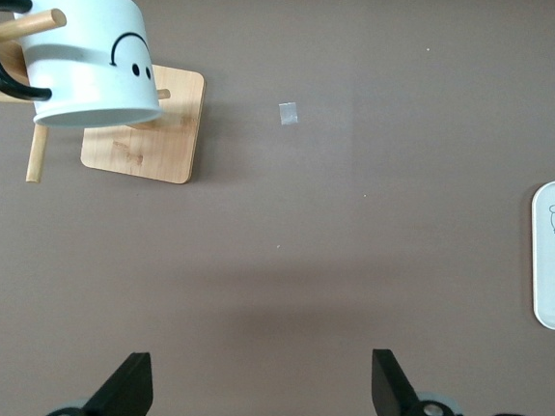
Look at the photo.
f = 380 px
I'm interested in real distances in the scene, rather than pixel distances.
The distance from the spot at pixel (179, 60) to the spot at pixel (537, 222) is 57 centimetres.
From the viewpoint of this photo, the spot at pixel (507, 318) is 54 centimetres away.
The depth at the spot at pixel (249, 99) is 54 centimetres.
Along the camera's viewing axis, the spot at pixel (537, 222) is 53 centimetres out.
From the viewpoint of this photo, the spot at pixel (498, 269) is 54 centimetres away.
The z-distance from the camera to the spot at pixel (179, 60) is 54 centimetres.
